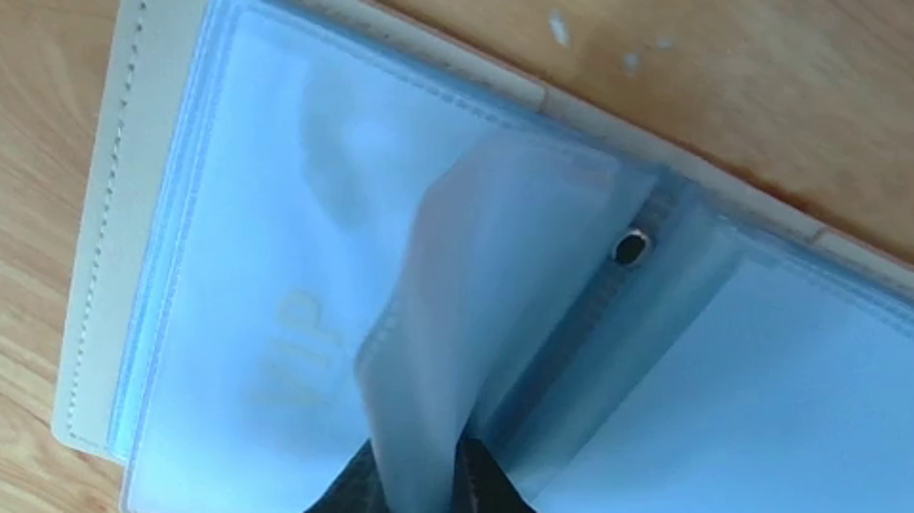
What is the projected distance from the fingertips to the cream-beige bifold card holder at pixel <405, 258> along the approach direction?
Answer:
1.0 centimetres
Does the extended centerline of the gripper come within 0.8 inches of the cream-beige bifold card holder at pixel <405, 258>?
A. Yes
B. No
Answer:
B
